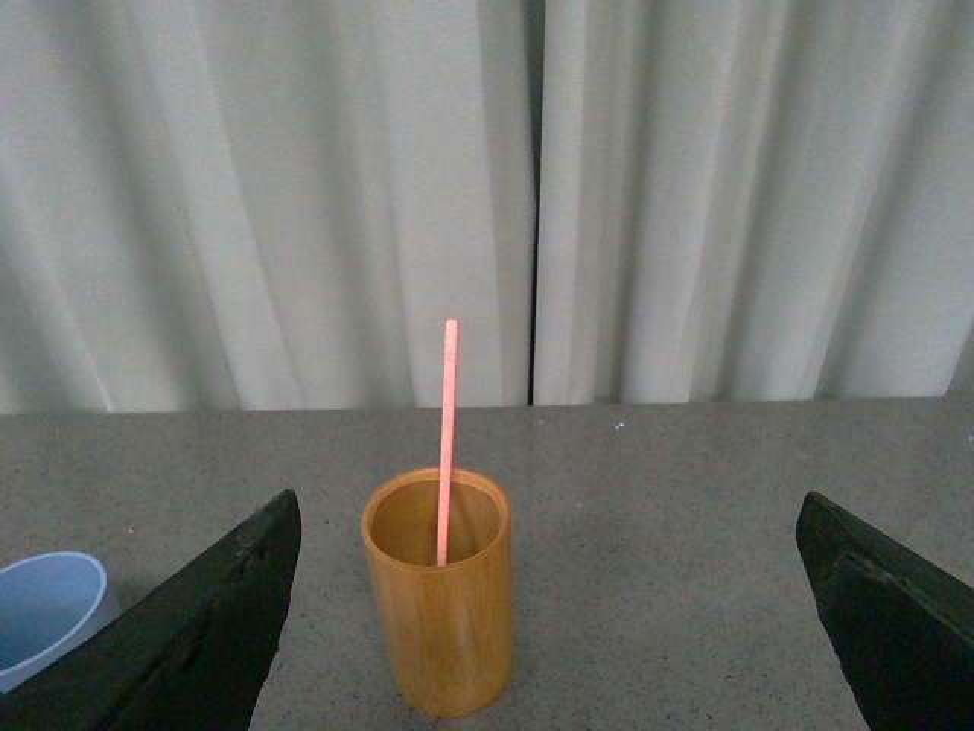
Pointing the fingers straight at the blue cup calls for a shift of 26 centimetres to the left and 22 centimetres down.
The range from the camera to the blue cup is 35 centimetres.
